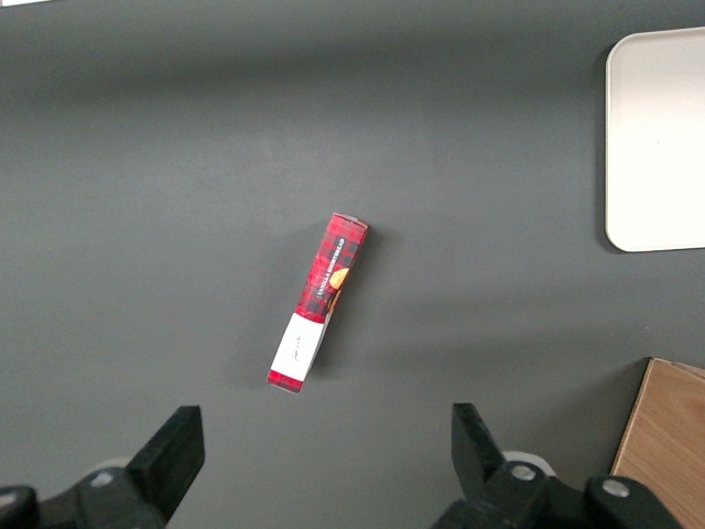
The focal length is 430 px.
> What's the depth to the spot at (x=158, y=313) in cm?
57.3 centimeters.
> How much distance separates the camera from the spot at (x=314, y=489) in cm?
59.8 centimeters.
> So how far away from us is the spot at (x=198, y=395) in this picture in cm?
59.2 centimeters.
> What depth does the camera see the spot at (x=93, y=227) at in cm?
56.1 centimeters.
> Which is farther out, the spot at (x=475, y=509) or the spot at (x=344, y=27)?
The spot at (x=344, y=27).
